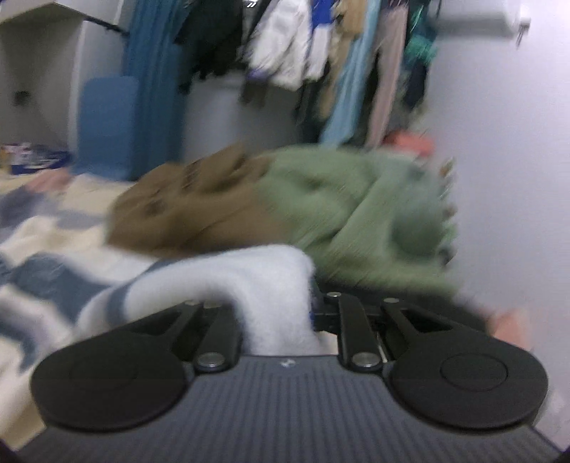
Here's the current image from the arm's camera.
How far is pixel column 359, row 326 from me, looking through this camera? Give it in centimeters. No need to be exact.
7 centimeters
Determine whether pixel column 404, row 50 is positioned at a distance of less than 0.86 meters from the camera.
no
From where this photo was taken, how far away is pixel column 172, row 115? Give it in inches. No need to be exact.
82 inches
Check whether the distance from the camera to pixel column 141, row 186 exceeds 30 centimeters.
yes
